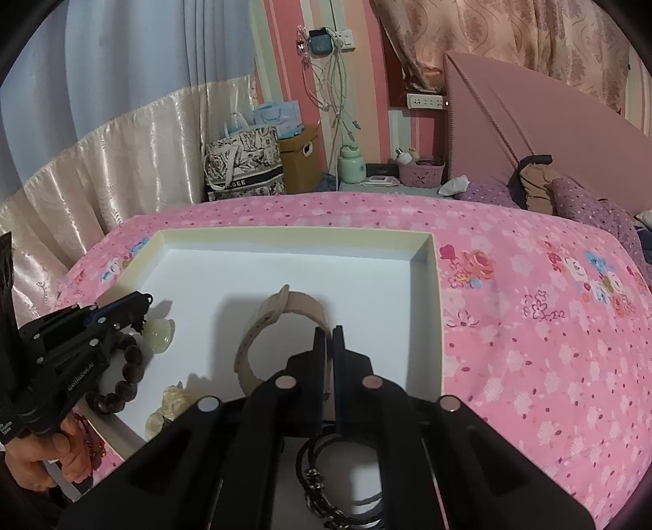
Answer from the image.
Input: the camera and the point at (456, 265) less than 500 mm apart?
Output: Yes
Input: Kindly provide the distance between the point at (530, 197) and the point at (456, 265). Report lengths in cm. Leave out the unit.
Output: 78.5
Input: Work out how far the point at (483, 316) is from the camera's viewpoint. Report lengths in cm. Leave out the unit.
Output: 16.7
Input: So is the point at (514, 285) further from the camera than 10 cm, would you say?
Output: Yes
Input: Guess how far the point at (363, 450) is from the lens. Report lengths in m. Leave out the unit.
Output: 0.119
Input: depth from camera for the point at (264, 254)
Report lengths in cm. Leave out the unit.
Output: 25.7
